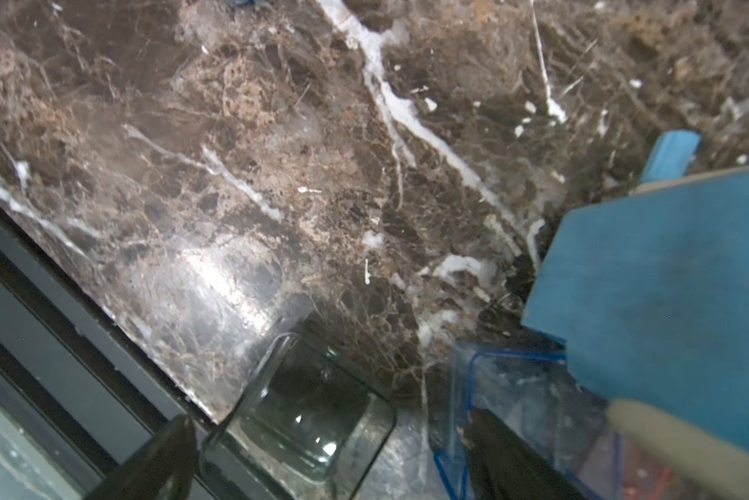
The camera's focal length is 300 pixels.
**Question:** In which direction and by how much should the end effector translate sideways to align with the blue-tinted tray at (520, 398)?
1: right: 7.8 cm 2: left: 7.8 cm
**Answer:** 1

**Question:** In which direction and by how much should the end effector translate sideways to align with the blue sharpener at (653, 289)?
1: right: 8.1 cm 2: left: 8.1 cm
**Answer:** 1

**Question:** What's the distance to the blue-tinted tray at (520, 398) from the camera position?
1: 20.0 cm 2: 12.6 cm 3: 7.9 cm 4: 31.7 cm
**Answer:** 2

**Question:** Checking: how far is the blue sharpener at (653, 289) from my camera right now?
1: 0.9 cm 2: 7.6 cm 3: 3.7 cm 4: 1.8 cm
**Answer:** 2

